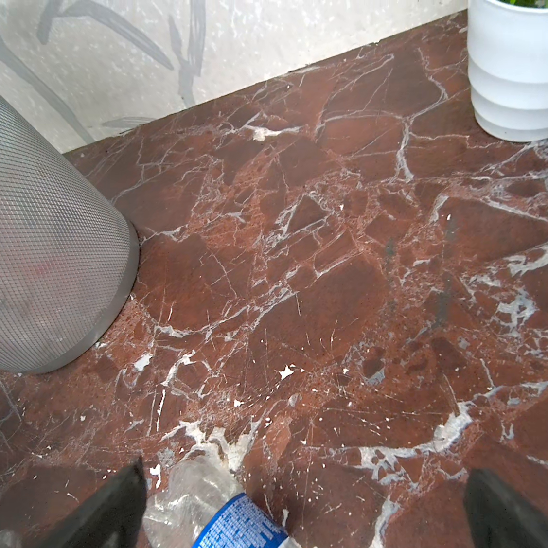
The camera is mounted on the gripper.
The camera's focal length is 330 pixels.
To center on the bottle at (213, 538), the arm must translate left.
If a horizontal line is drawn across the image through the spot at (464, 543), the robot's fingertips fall above it.
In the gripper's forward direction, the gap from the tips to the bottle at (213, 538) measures 0.054 m.
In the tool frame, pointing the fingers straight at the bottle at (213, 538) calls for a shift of 0.051 m to the left and 0.125 m down.
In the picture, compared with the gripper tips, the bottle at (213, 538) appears lower.
